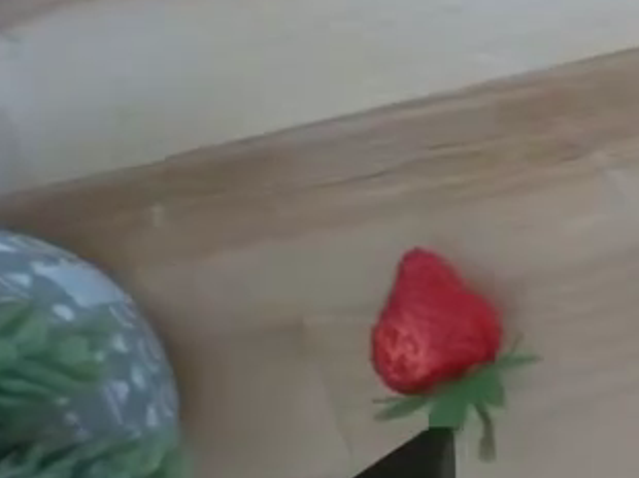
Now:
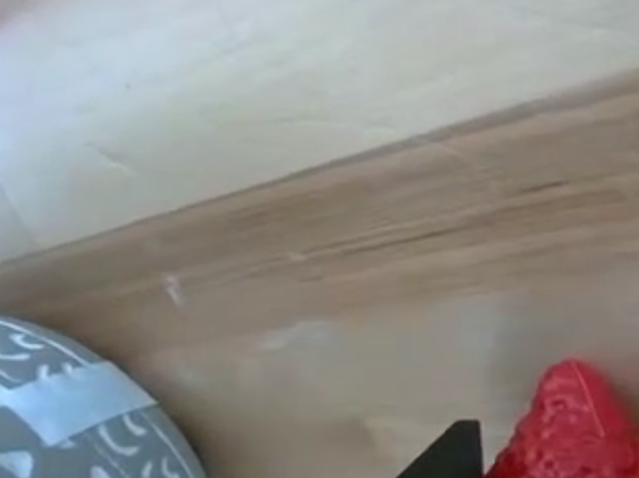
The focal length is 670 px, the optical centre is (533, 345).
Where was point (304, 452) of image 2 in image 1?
[247, 353]
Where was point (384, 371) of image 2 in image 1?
[320, 280]
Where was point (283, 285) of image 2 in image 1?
[248, 215]
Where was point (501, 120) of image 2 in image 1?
[416, 103]
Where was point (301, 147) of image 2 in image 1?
[277, 114]
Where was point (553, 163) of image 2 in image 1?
[447, 131]
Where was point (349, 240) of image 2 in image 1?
[304, 180]
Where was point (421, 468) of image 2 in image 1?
on the gripper
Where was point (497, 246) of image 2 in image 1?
[409, 185]
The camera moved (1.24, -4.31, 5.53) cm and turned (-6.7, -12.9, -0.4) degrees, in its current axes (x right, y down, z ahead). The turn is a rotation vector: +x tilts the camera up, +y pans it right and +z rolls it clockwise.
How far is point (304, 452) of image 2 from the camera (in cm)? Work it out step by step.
Match in image 1: (247, 353)
Lens distortion: small
Without the rotation = (247, 353) rotated by (6.7, 12.9, 0.4) degrees = (412, 275)
Shift in y = 275 − 452 = -177 px
Pixels from centre = 275 − 345 = -70 px
Depth = (focal length × move down − pixels from centre × move ahead) ÷ shift = (670 × (-4.31) − (-70) × 5.53) ÷ (-177) = (-2887.7 − (-387.1)) ÷ (-177) = -2500.6 ÷ (-177) = 14.1 cm
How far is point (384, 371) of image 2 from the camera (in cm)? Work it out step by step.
Match in image 1: (320, 280)
Lens distortion: small
Without the rotation = (320, 280) rotated by (6.7, 12.9, 0.4) degrees = (476, 203)
Shift in y = 203 − 371 = -168 px
Pixels from centre = 203 − 345 = -142 px
Depth = (focal length × move down − pixels from centre × move ahead) ÷ shift = (670 × (-4.31) − (-142) × 5.53) ÷ (-168) = (-2887.7 − (-785.26)) ÷ (-168) = -2102.44 ÷ (-168) = 12.5 cm
